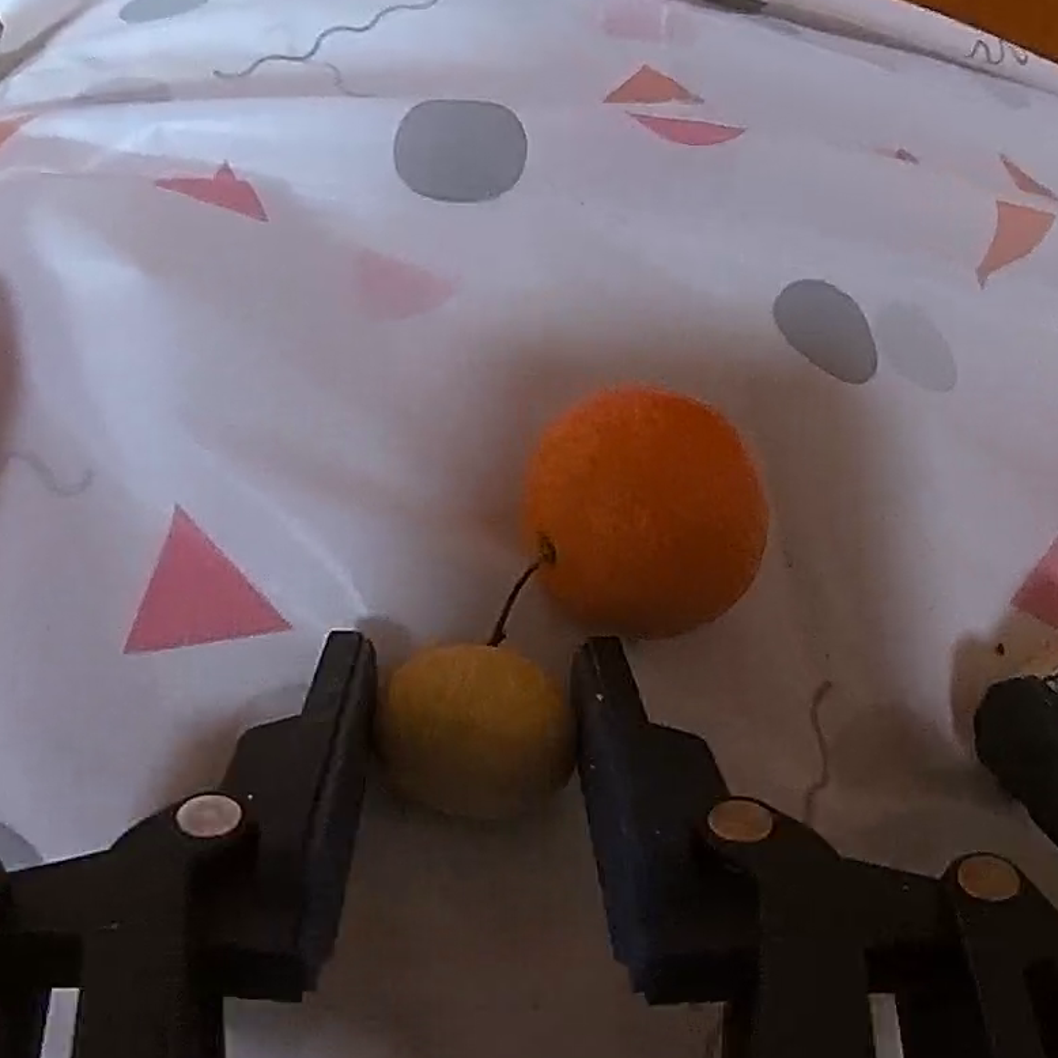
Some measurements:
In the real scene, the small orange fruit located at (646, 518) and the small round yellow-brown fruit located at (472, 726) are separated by 3.8 centimeters, point to point.
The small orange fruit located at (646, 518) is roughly 3.7 centimeters across.
